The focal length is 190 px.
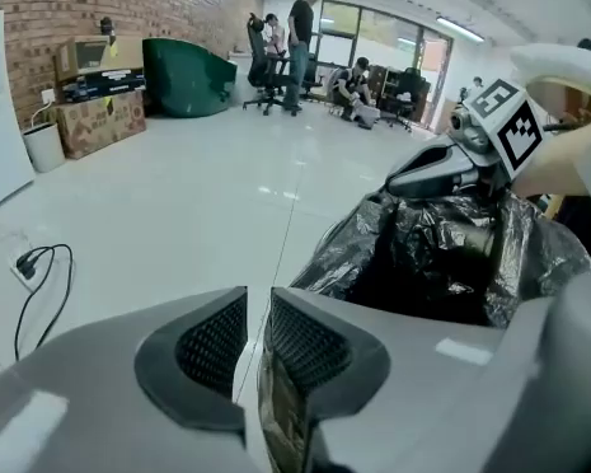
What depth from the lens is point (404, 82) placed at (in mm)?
2892

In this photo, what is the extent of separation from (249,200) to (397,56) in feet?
18.818

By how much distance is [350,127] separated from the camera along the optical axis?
2113 mm

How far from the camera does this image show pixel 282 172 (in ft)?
2.894

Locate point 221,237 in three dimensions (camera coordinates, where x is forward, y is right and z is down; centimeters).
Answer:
(52.0, -20.7, 0.6)

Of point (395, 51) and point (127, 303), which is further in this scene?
point (395, 51)

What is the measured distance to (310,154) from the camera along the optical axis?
114.3cm

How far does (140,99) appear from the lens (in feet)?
2.736

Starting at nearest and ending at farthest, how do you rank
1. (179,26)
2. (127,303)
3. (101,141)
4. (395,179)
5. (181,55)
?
(395,179) < (127,303) < (101,141) < (181,55) < (179,26)

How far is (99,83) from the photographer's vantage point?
50.2cm

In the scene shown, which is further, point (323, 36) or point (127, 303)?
point (323, 36)

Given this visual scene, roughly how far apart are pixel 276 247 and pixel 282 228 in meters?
0.084

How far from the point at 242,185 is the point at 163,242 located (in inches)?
15.61

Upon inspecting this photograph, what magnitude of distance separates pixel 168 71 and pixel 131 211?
1.356 m

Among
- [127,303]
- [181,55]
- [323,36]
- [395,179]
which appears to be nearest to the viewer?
[395,179]

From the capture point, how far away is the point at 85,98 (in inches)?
18.73

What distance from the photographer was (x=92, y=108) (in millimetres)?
530

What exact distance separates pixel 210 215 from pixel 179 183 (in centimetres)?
24.4

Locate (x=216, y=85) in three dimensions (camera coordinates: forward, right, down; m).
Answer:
(1.354, -0.703, -1.418)

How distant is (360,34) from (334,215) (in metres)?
5.438

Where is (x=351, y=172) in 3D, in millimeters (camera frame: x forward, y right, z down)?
(1056, 327, -353)

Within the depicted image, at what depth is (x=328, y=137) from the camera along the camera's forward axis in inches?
60.67

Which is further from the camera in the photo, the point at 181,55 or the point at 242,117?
the point at 242,117
